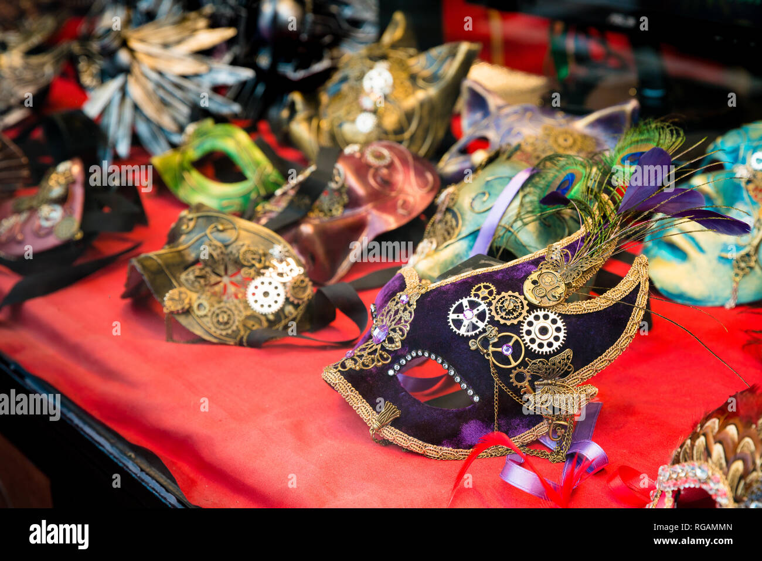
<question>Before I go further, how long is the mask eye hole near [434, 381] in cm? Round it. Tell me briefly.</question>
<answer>6 centimeters.</answer>
